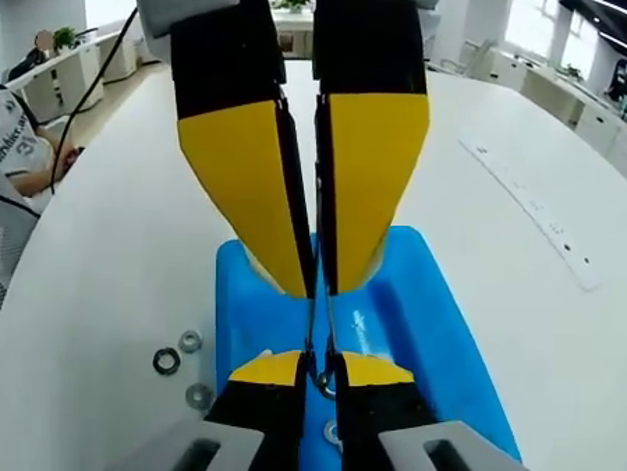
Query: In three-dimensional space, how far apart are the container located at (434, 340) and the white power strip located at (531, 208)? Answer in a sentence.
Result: The distance is about 0.263m.
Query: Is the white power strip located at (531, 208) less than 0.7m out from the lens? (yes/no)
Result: Yes.
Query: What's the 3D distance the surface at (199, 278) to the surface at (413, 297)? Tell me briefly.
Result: About 0.150m.
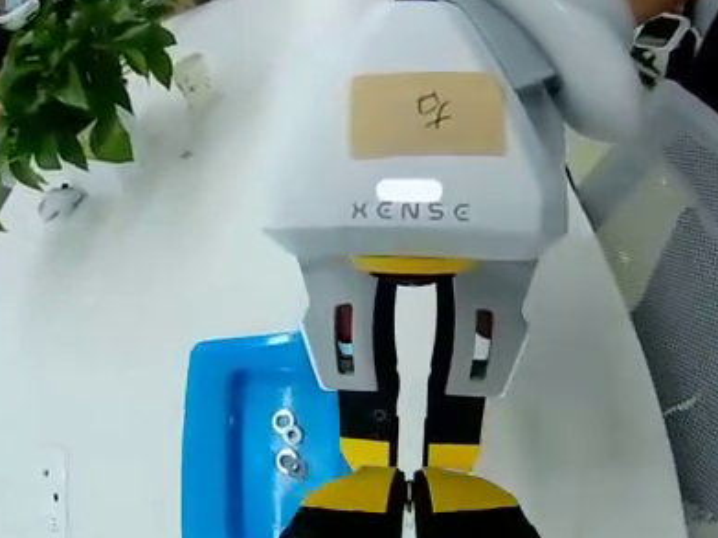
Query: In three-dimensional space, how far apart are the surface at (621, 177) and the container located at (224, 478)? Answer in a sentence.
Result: The distance is about 0.445m.
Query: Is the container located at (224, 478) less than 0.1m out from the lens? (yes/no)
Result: No.
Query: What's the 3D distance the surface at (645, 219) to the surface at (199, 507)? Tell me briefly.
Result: About 0.466m.
